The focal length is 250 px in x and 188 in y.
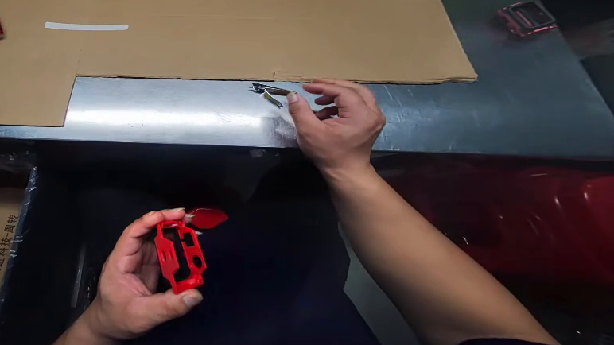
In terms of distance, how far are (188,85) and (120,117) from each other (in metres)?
0.11

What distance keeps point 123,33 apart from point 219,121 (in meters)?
0.23

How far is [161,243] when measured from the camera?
7.82 inches

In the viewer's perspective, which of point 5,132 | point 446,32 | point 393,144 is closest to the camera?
point 5,132

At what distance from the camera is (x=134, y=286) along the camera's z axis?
0.654ft

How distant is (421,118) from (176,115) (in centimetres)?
31.7

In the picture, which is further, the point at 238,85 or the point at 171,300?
the point at 238,85

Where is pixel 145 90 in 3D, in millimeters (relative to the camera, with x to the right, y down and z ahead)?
(-189, -137, 272)

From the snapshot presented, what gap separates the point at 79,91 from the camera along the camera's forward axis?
0.758 feet

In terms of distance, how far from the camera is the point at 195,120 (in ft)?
0.98

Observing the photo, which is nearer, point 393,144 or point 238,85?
point 238,85

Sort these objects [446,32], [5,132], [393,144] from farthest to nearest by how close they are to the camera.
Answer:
1. [446,32]
2. [393,144]
3. [5,132]

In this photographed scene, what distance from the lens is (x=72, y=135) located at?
9.01 inches

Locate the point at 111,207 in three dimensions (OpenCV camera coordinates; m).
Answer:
(-0.359, 0.115, 0.433)

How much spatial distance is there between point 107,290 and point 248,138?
252 mm

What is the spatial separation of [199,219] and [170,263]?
1.254 ft

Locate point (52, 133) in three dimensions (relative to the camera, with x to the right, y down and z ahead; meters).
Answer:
(-0.294, -0.052, 0.217)

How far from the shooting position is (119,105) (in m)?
0.25

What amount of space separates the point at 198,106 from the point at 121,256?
237mm

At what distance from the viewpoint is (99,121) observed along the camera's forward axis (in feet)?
0.80

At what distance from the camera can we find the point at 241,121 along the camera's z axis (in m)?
0.33

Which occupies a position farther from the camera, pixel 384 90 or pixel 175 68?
pixel 384 90

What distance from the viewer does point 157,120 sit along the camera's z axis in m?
0.28
